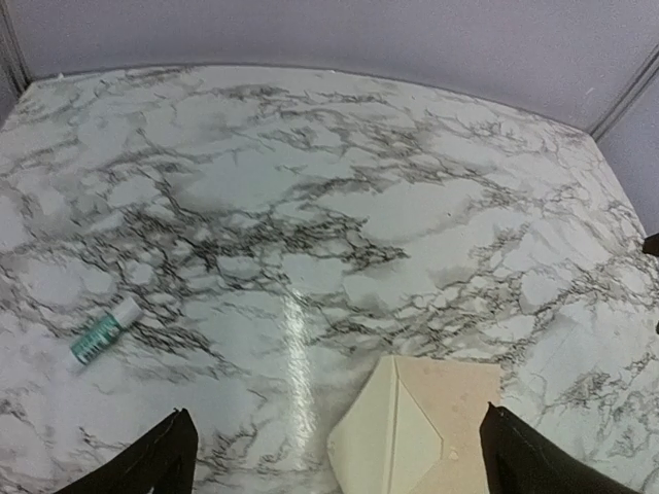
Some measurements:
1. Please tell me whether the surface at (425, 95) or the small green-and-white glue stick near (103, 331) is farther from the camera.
the surface at (425, 95)
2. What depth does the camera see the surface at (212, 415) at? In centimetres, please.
approximately 23.7 cm
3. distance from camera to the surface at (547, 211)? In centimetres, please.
approximately 43.2 cm
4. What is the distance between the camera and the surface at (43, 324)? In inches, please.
approximately 9.1 in
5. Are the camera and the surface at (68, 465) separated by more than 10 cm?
yes
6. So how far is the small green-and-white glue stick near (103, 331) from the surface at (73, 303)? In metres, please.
approximately 0.057 m
